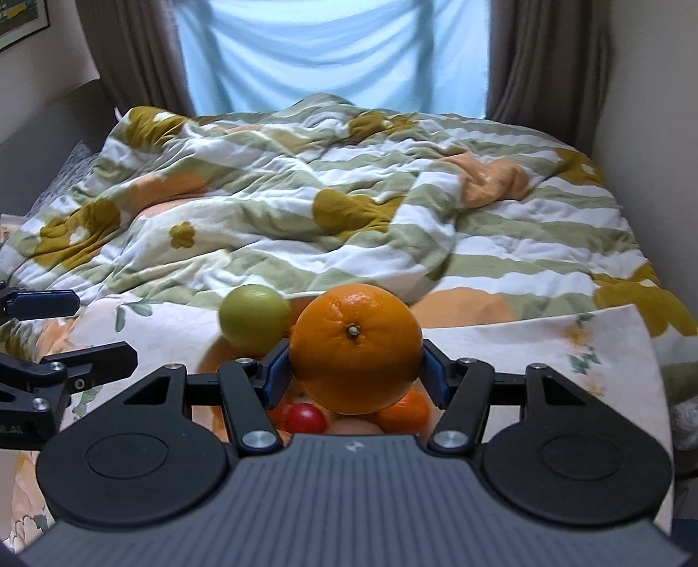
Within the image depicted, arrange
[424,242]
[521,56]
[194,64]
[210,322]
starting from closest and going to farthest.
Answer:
[210,322], [424,242], [521,56], [194,64]

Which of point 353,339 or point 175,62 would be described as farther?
point 175,62

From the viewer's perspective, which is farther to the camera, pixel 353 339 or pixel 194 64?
pixel 194 64

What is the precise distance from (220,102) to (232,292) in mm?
1407

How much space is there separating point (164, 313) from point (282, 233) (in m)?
0.351

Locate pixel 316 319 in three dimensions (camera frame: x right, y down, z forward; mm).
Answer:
(-13, 19, 116)

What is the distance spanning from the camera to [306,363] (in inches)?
4.45

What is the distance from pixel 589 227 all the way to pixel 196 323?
0.731m

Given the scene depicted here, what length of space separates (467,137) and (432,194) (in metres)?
0.395

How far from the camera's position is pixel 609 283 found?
441mm

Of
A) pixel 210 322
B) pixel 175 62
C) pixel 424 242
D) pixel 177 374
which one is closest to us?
pixel 177 374

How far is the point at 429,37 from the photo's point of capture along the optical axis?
987 mm

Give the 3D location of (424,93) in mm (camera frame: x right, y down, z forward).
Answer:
(287, -704, 1160)

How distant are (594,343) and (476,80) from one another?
121.9 centimetres

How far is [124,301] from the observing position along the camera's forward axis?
32.1 centimetres

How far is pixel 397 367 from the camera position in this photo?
0.364ft

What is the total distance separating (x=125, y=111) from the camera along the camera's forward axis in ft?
3.618

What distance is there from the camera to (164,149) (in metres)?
0.764

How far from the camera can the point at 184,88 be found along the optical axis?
1085mm

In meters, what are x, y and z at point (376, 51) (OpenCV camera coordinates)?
(0.091, -0.838, 1.056)

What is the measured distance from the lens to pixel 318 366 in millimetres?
111

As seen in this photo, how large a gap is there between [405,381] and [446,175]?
603 mm
